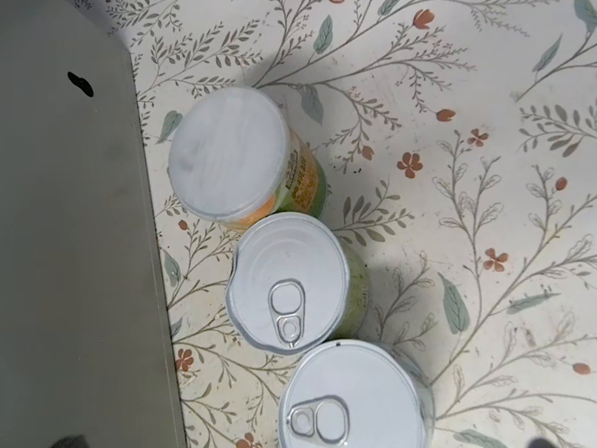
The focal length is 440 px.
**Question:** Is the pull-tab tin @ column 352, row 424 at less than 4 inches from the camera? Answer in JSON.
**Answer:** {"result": false}

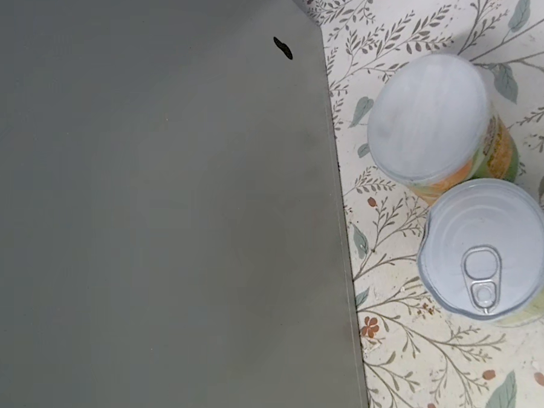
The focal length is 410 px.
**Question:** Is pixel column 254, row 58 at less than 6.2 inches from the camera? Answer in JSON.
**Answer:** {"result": false}

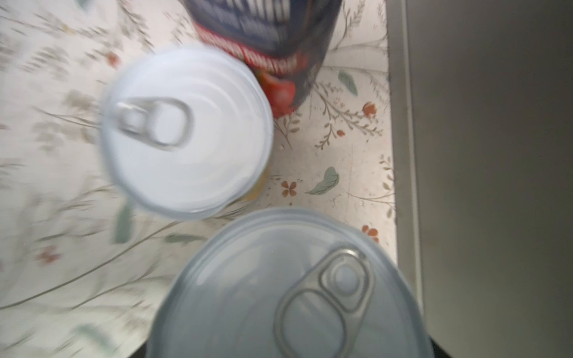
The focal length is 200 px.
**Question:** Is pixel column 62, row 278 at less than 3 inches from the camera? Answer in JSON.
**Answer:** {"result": false}

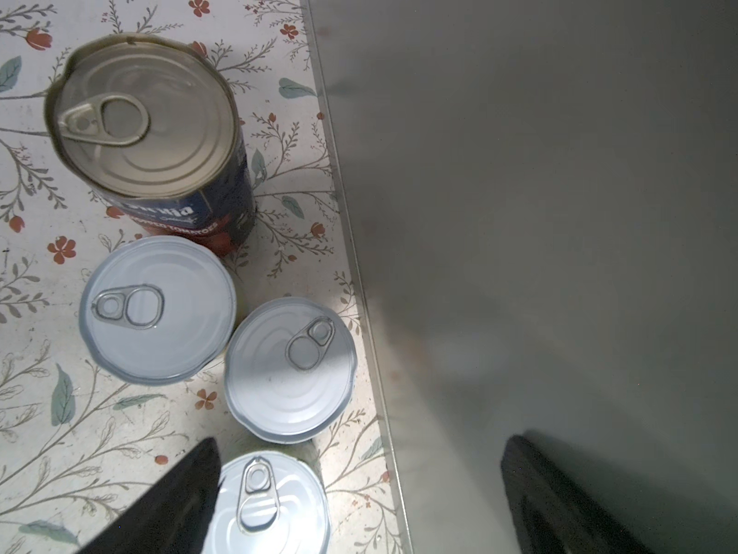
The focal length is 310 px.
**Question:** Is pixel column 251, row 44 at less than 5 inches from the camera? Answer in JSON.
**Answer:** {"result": false}

